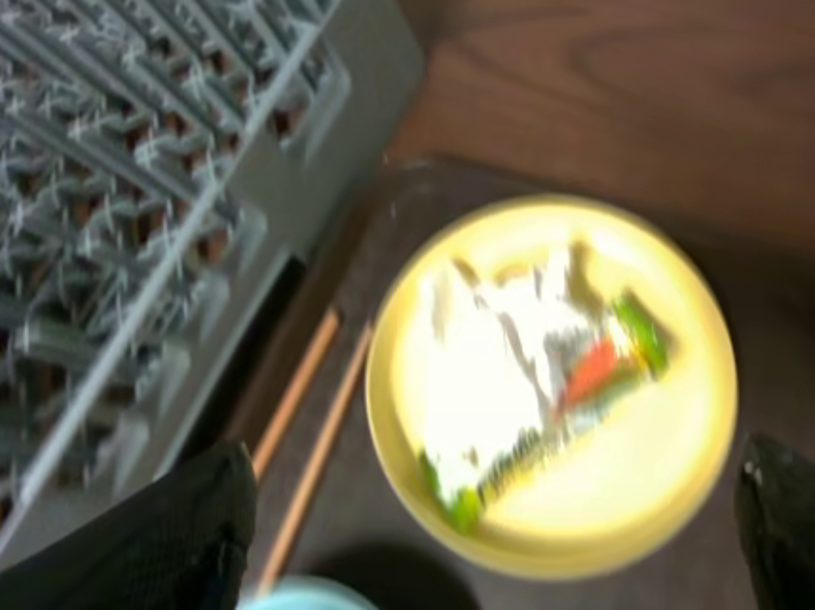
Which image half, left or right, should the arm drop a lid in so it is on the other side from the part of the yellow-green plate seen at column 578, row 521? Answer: left
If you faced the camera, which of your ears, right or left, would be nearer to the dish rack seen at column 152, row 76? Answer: right
